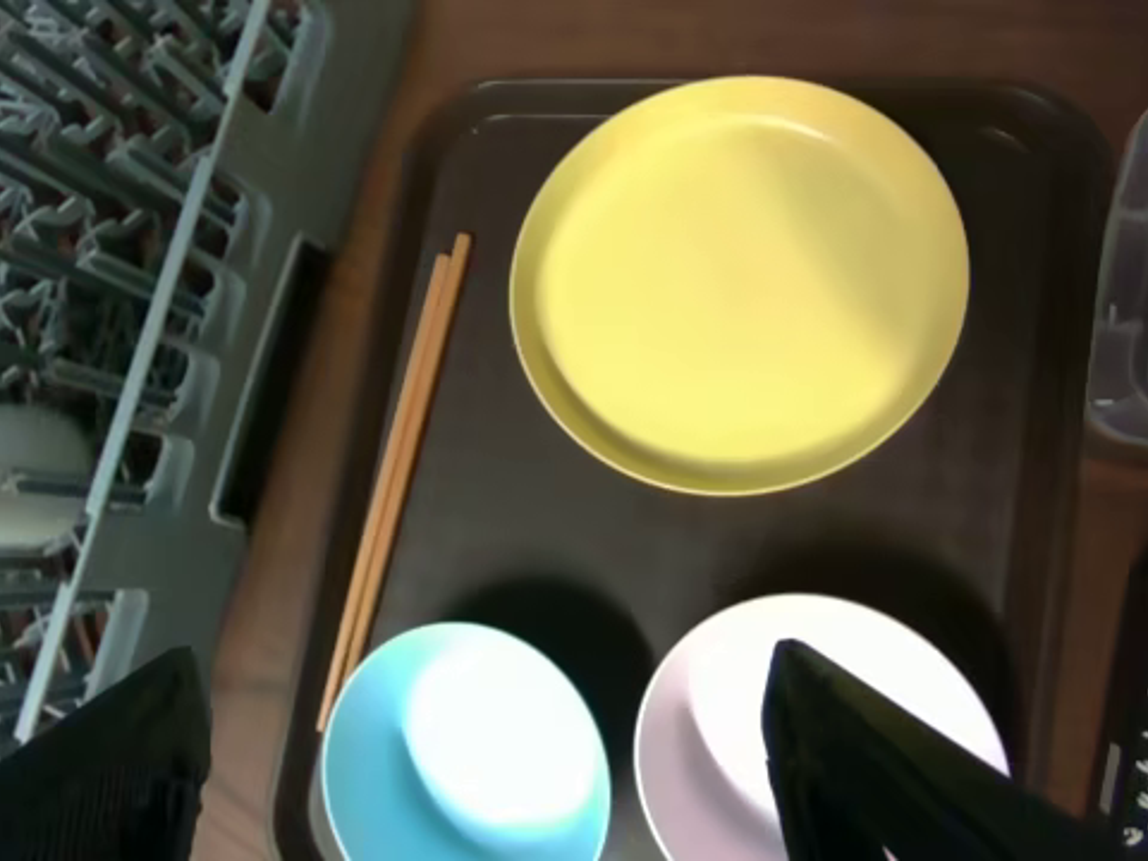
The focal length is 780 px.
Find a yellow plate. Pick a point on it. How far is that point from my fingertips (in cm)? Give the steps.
Where the fingertips would meet: pixel (469, 710), depth: about 9.5 cm
Yellow plate: pixel (742, 264), depth: about 34.5 cm
Ahead = object depth - fingertip depth = 34.5 - 9.5 = 25.0 cm
Right of the fingertips: about 12.1 cm
Down from the fingertips: about -10.7 cm
Total distance = sqrt(ahead^2 + right^2 + down^2) = sqrt(25.0^2 + 12.1^2 + (-10.7)^2) = 29.8 cm
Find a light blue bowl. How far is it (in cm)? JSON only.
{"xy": [395, 821], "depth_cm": 33.7}
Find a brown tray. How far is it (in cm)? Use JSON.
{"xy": [577, 558], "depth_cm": 35.0}
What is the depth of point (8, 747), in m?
0.406
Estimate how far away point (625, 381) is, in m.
0.353
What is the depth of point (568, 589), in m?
0.350
